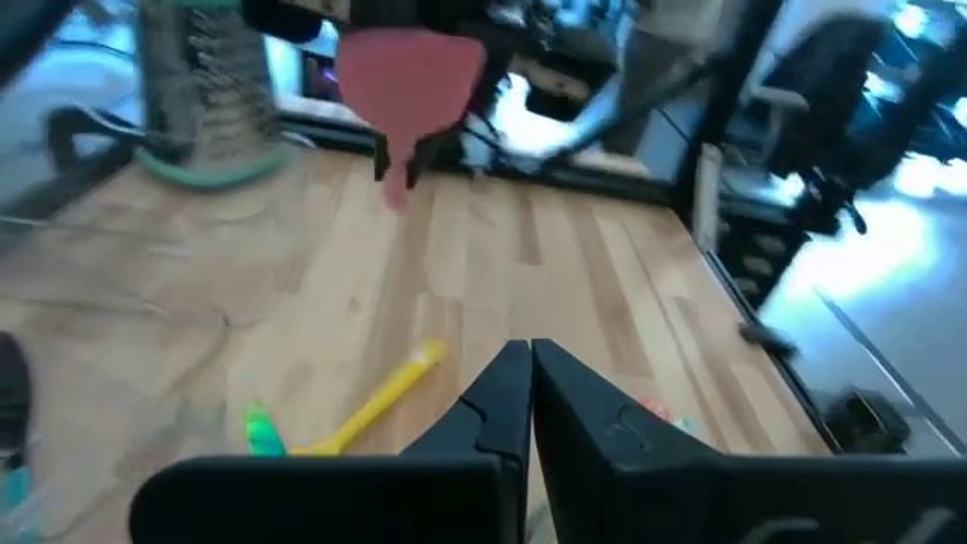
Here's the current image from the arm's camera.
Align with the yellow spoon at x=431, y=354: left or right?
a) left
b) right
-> a
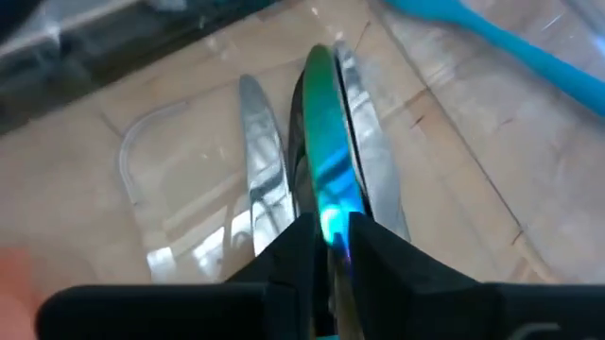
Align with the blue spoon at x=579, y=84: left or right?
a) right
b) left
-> a
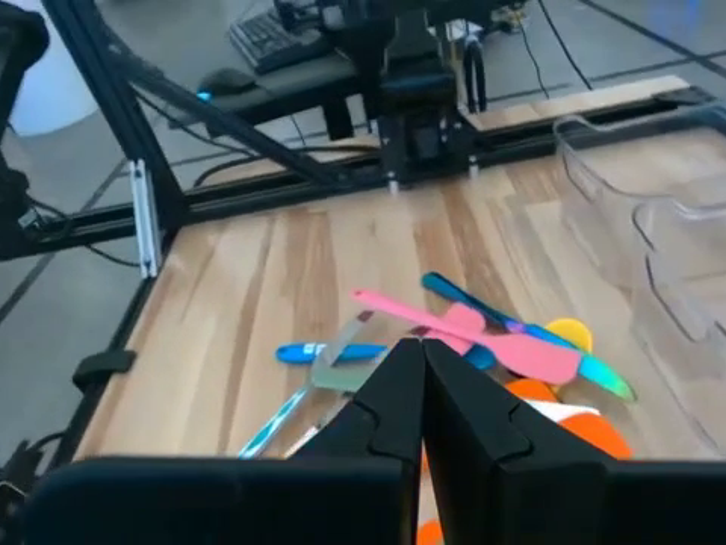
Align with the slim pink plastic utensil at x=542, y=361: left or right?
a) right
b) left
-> a
